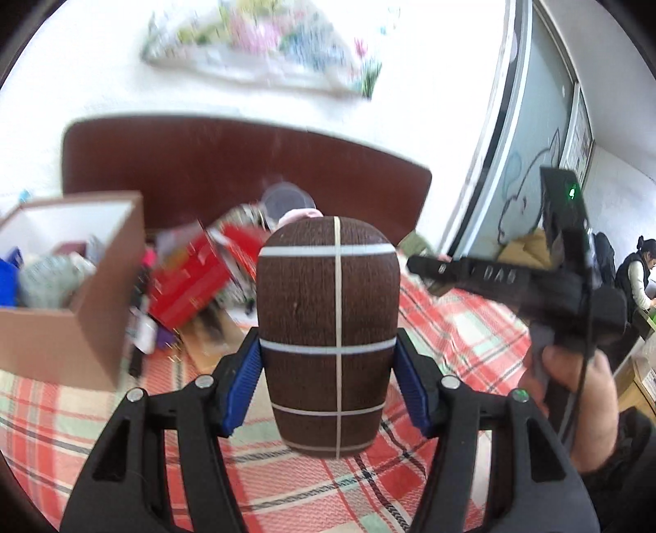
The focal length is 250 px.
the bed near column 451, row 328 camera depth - 41.3 cm.
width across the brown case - 5.6 cm.
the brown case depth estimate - 9.3 cm.
